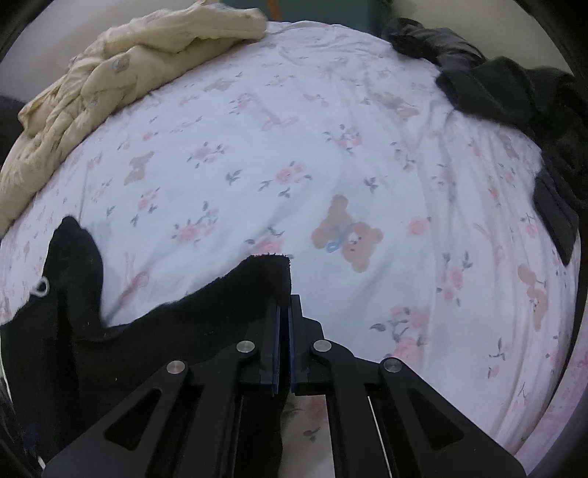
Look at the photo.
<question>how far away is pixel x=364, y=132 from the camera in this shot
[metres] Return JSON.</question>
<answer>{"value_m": 0.242}</answer>
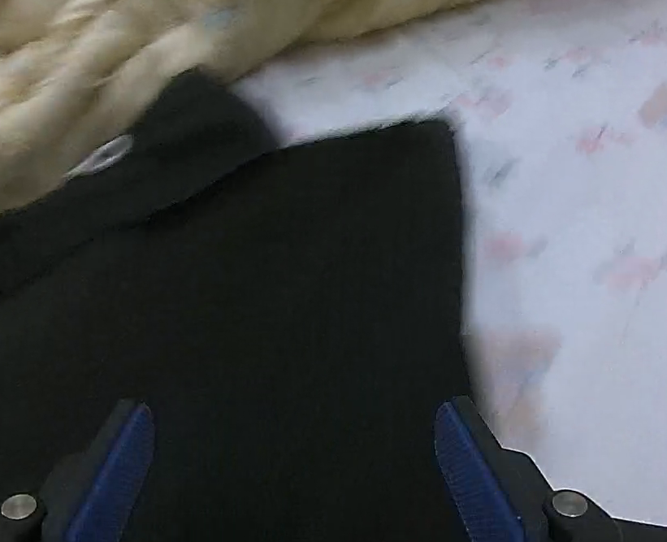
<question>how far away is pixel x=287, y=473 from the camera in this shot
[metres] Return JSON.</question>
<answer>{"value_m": 0.200}</answer>
